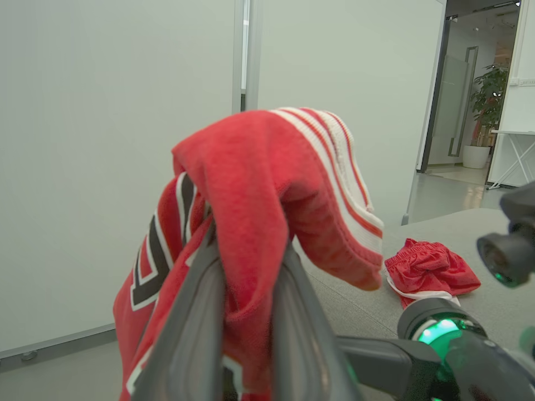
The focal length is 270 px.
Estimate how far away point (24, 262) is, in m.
0.635
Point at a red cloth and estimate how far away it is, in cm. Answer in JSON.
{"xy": [424, 268], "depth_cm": 45.5}
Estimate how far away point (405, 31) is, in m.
1.108
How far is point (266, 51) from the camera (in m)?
0.823
